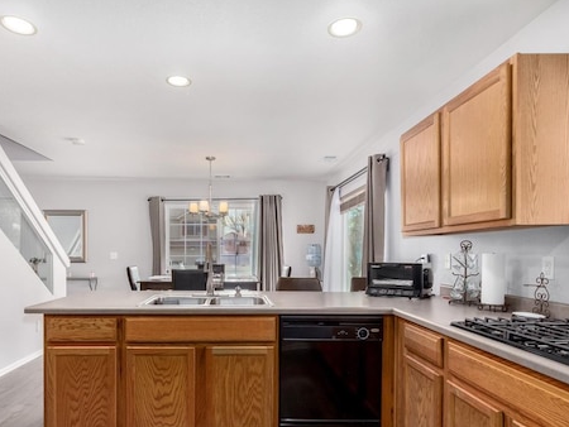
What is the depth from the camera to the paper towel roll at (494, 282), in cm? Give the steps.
Opposite edges: (493, 252), (492, 306)
Actual span parallel to the image plane ≈ 28.3 cm
Apparent span = sqrt((493 - 492)^2 + (306 - 252)^2) = 54 px
Focal length ≈ 370 px
Distance = focal length * actual span / apparent span = 370 * 28.3 / 54 = 193.9 cm
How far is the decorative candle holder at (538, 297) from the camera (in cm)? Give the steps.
Opposite edges: (541, 270), (543, 315)
Actual span parallel to the image plane ≈ 22.1 cm
Apparent span = sqrt((543 - 541)^2 + (315 - 270)^2) = 45 px
Distance = focal length * actual span / apparent span = 370 * 22.1 / 45 = 181.7 cm
